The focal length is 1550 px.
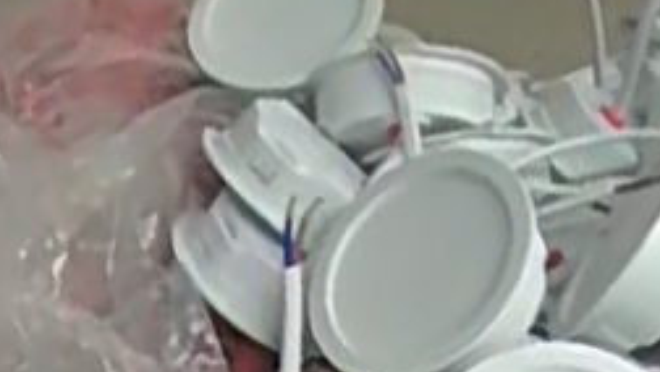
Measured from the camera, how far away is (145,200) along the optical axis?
504 millimetres

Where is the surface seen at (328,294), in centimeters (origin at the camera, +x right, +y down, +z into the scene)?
(0.0, 3.1, 44.8)

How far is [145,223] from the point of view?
0.505 meters

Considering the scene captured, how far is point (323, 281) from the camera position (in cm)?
45.0

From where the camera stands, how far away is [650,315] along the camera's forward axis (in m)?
0.422

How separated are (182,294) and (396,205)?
7.6cm

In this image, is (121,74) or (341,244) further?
(121,74)

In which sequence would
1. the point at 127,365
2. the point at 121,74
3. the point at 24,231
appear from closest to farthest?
the point at 127,365 < the point at 24,231 < the point at 121,74

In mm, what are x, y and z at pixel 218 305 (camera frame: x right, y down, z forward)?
(-35, 37, 479)

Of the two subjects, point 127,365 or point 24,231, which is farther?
point 24,231

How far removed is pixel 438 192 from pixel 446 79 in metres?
0.073

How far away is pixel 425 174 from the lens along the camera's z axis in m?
0.449

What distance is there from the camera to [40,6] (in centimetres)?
48.6

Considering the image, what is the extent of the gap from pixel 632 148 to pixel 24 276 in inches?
8.16

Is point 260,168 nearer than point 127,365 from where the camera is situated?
No

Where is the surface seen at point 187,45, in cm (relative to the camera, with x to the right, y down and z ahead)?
(-5.2, -5.0, 56.1)

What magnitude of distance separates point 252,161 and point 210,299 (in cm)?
4.6

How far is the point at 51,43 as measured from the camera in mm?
490

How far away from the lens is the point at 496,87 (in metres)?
0.534

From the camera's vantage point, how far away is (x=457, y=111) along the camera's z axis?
51.2 centimetres

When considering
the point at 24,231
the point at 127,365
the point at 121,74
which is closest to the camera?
the point at 127,365

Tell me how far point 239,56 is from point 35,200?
0.133 m

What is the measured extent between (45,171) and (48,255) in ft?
0.094
